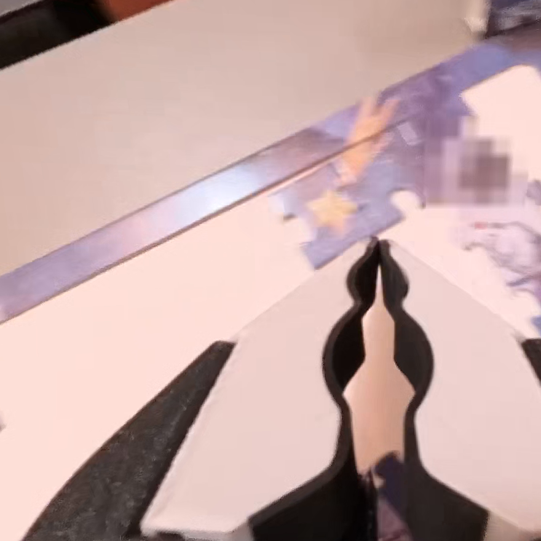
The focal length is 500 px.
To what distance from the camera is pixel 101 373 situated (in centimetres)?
17.6

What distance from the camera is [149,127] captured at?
0.20m

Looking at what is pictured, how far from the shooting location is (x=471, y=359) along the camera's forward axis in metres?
0.08

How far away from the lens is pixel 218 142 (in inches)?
7.42

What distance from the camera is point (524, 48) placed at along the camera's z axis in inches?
6.87

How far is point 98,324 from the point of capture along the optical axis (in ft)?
0.59

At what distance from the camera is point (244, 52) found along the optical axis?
195mm

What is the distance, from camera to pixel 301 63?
0.623ft

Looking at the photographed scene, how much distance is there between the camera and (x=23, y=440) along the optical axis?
6.92 inches
